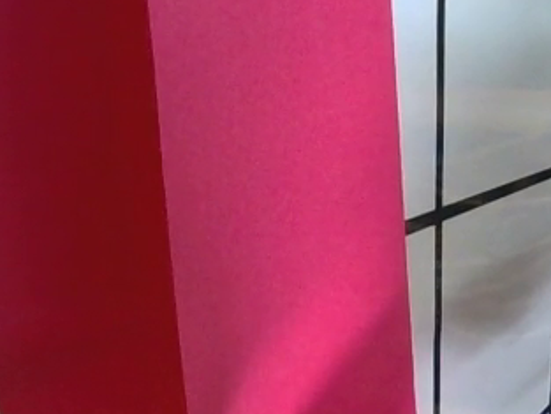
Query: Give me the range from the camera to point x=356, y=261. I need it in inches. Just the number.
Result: 5.7
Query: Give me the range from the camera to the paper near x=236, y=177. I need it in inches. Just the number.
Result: 4.6
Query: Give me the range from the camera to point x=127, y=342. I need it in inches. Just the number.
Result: 4.2
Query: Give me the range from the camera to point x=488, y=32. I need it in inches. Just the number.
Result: 7.6
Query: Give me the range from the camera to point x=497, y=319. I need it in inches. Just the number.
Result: 8.7
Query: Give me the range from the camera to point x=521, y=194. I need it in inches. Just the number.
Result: 8.8
